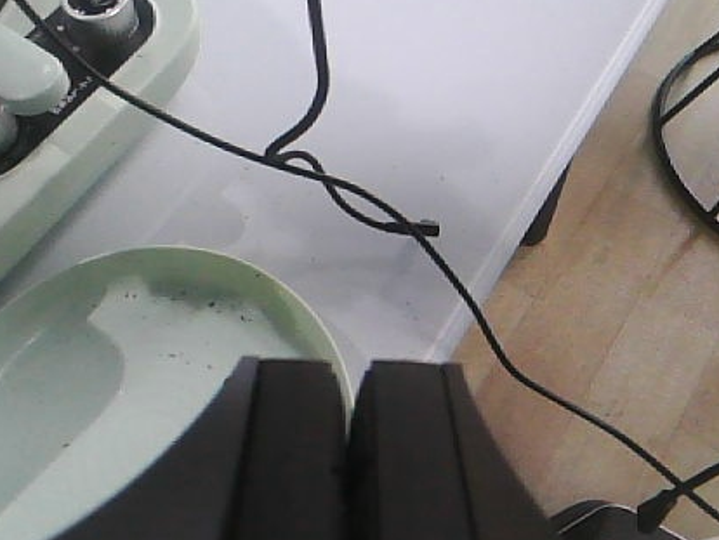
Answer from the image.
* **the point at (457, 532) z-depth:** 3.1 in
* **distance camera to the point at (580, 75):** 19.6 in
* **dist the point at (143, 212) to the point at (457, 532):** 15.4 in
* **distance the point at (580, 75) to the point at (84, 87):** 11.0 in
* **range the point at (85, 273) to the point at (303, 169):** 5.0 in
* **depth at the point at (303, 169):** 18.1 in
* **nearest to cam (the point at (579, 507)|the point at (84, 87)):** the point at (84, 87)
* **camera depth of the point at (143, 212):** 17.6 in
